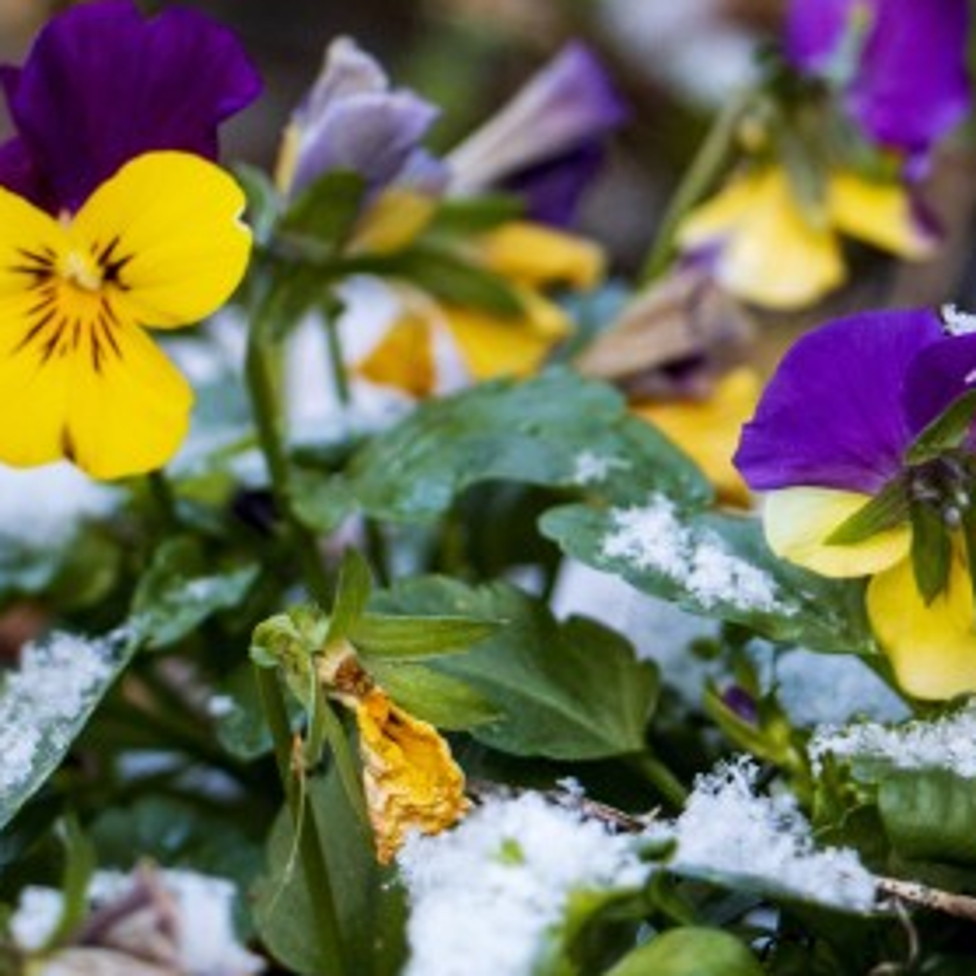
> Do you think the pansy flower at pixel x=82, y=243 or the spot at pixel x=785, y=96 is closer to the camera? Reply in plain English.
The pansy flower at pixel x=82, y=243 is the nearer one.
> Estimate the camera's range to the spot at pixel x=134, y=131. Reply in plain English.
30.9 cm, roughly.
> If I'm looking through this camera, how far away is the spot at pixel x=414, y=652? Reply in plain English.
Maybe 29.7 cm.
> Tell me how far into the scene the spot at pixel x=393, y=722 sits, measured from the camera. Reply in plain English.
The depth is 30.2 cm.
> Tell me how far it is between the spot at pixel x=785, y=96 and the pansy flower at pixel x=82, y=243. Reply in plain English.
About 8.2 cm.
